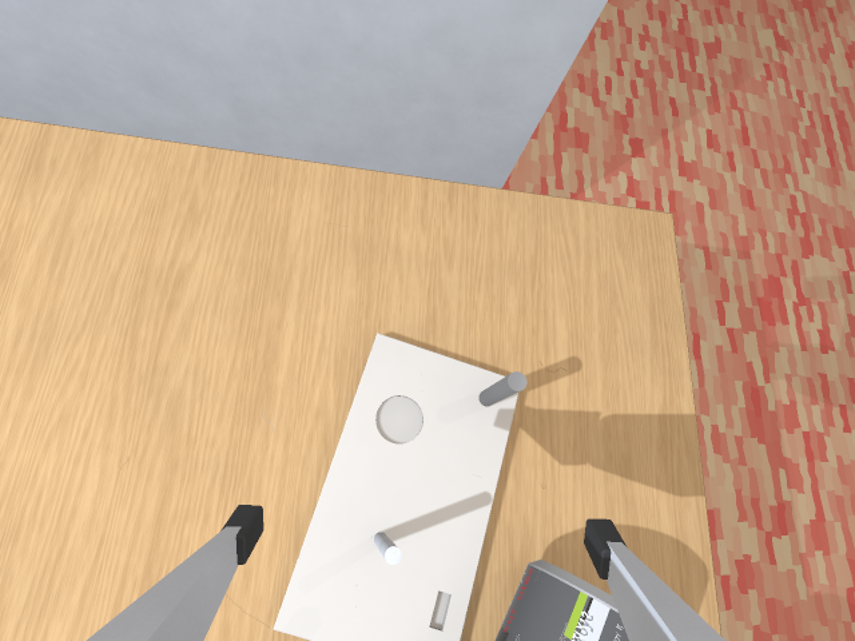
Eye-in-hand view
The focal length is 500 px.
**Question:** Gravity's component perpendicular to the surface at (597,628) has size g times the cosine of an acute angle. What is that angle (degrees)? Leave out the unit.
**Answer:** 25

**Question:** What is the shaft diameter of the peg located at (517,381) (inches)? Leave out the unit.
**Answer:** 0.4

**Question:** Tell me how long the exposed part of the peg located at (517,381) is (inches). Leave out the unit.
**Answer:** 2.1

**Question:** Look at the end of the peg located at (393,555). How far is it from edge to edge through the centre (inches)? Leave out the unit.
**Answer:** 0.3

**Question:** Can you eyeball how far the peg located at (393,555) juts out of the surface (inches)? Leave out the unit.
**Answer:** 2.5

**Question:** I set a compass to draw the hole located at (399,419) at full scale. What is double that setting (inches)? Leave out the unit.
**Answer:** 1.1

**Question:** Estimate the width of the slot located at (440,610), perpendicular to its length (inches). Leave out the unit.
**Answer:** 0.3

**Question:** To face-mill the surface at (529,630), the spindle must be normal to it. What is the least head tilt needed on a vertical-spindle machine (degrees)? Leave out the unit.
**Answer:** 65

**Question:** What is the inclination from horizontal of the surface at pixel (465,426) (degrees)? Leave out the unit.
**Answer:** 0

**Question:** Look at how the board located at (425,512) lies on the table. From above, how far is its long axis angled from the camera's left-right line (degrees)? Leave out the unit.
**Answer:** 73

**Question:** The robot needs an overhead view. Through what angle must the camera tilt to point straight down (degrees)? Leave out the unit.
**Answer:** 20

